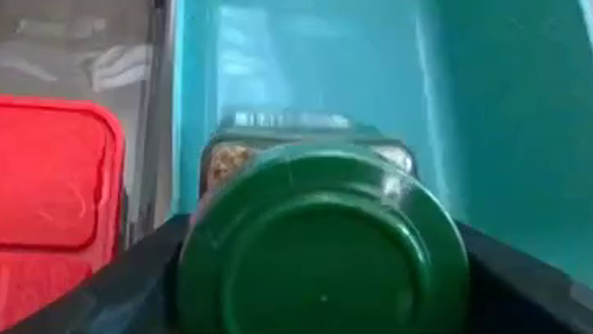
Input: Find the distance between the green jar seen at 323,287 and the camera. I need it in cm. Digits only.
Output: 8.2
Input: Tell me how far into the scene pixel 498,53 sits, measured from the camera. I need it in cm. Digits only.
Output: 23.7
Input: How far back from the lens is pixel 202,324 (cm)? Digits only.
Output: 8.1
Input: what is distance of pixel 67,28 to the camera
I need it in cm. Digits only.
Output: 23.4
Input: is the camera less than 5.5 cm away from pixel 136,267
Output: nope
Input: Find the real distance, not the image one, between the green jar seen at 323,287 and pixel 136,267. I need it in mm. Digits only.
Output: 28
